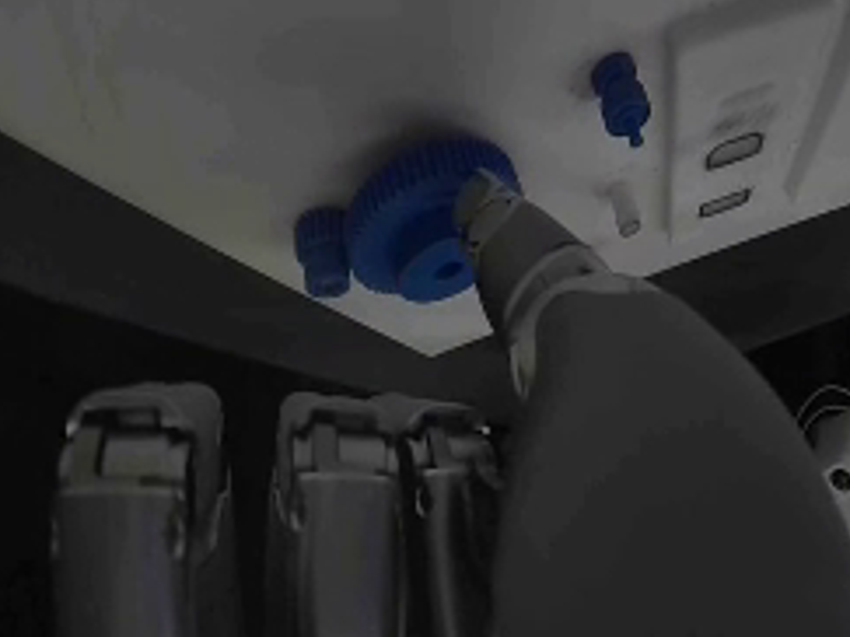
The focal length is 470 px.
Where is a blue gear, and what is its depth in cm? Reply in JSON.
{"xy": [400, 229], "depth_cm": 14.4}
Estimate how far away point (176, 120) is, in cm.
10.2
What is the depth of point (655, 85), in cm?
13.3
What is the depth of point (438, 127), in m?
0.13
